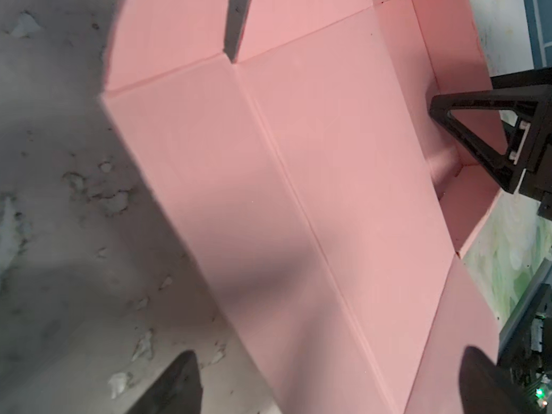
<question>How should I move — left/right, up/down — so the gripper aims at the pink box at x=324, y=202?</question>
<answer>right: 0 mm and up: 19 mm</answer>
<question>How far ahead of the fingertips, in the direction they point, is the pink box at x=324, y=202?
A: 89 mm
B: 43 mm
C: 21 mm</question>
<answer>B</answer>
